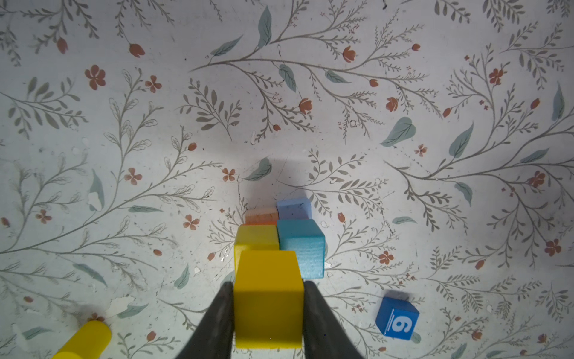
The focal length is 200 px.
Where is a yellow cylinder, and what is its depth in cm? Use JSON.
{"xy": [86, 345], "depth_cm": 17.7}
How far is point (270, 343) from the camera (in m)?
0.090
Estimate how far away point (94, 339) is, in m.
0.184
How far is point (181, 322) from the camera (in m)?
0.202
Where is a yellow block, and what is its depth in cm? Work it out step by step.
Pixel: (254, 237)
Endpoints: (234, 250), (279, 248)
Size in the image = √((279 - 234)² + (250 - 248)²) = 45 px
True size ≈ 2.9 cm
Depth = focal length × true size / size in the image = 200 × 2.9 / 45 = 12.9 cm
